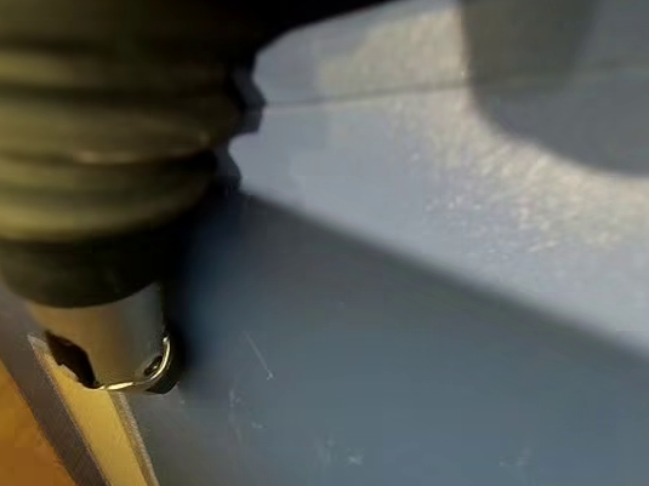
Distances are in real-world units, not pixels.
Straight-line distance, point (525, 187) to point (269, 378): 70 millimeters.
A straight line from point (414, 371) to point (92, 211) would be 75 millimeters long.
The z-distance from the camera to point (138, 353) is 95 millimeters.
From the lens, point (538, 470) is about 68 millimeters away.
The distance from the camera to point (414, 371) is 71 millimeters.
Point (269, 378) has a depth from the camera of 90 millimeters.
From where the picture was taken, point (89, 102) is about 79 millimeters away.
In camera coordinates, point (525, 187) has a depth of 84 millimeters.
